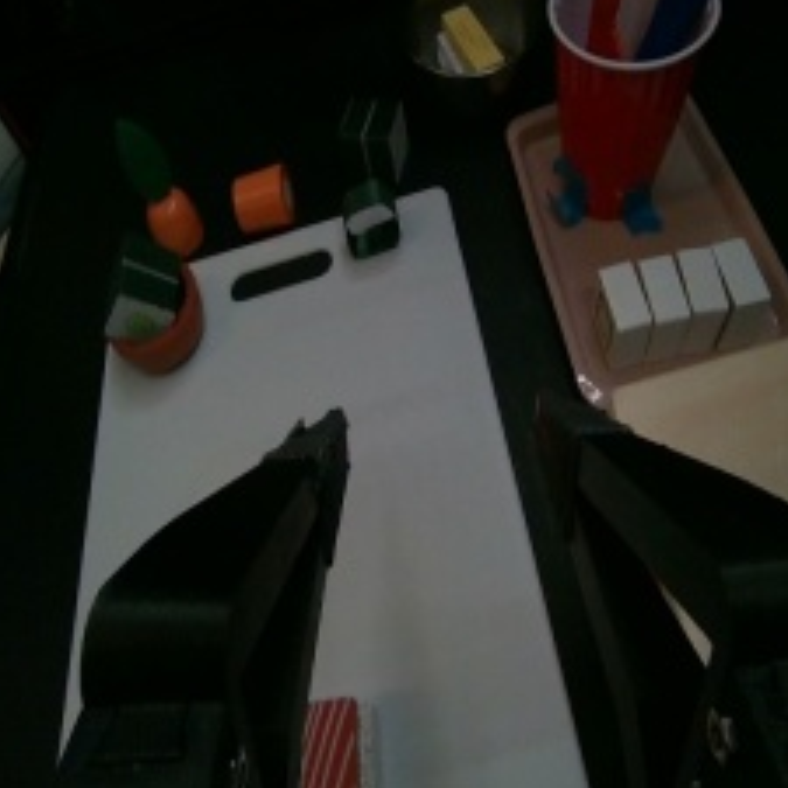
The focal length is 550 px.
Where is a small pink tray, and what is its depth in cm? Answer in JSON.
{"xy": [698, 197], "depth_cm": 40.9}
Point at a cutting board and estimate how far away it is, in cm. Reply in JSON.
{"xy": [432, 614], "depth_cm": 30.2}
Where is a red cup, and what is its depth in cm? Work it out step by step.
Position in the image: (618, 117)
Opposite edges: (559, 55), (679, 104)
Apparent size = sqrt((679 - 559)^2 + (104 - 55)^2) = 130 px
True size ≈ 7.7 cm
Distance = focal length * true size / apparent size = 550 * 7.7 / 130 = 32.6 cm
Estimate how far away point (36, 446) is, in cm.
39.1
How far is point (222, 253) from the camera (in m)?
0.455
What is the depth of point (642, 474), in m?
0.097
